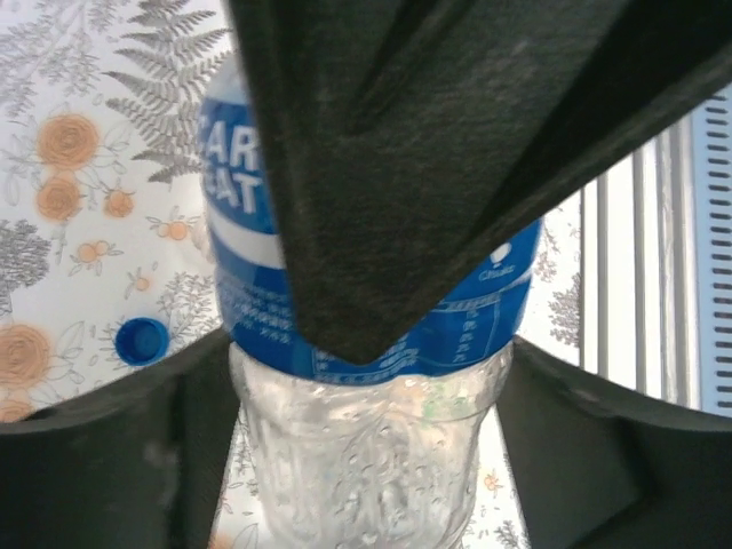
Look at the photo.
- From the tips of the fingers, how far forward along the approach axis is the blue cap (mm)? Tell me briefly.
- 71 millimeters ahead.
- teleop check: sideways distance from claw to the blue cap (mm)? Tell me briefly.
- Should be 144 millimeters to the left.
- The gripper tips — how far from the blue label (mm)? Tell me briefly.
- It's 76 millimeters.
- Tell me the distance from the viewpoint to the wider bottle. (Unit: mm) Tell me briefly.
- 92 millimeters or so.
